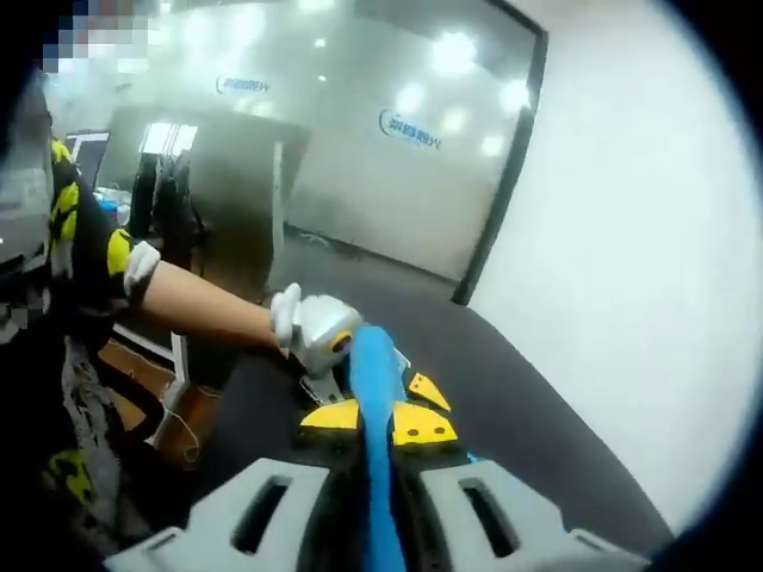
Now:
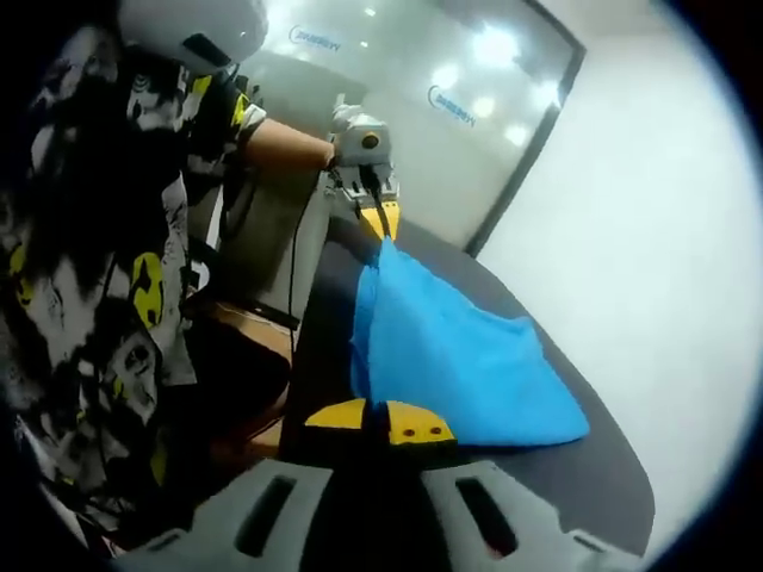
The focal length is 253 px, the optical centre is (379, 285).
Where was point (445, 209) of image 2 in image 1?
[424, 253]
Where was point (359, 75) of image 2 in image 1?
[296, 115]
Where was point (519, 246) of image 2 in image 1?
[517, 283]
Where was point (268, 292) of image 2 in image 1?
hidden
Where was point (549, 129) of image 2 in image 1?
[527, 134]
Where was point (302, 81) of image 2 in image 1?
[236, 135]
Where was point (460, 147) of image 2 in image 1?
[429, 176]
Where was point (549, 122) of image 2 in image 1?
[525, 126]
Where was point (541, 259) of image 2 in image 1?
[546, 298]
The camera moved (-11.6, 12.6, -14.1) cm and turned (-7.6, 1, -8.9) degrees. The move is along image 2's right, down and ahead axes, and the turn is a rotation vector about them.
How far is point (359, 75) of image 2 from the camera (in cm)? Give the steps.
Same point in image 1: (296, 115)
Lens distortion: too large to triangulate
Depth by eye ≈ 74.3 cm
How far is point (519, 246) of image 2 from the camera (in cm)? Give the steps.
Same point in image 1: (517, 283)
Lens distortion: too large to triangulate
Depth by eye ≈ 91.3 cm
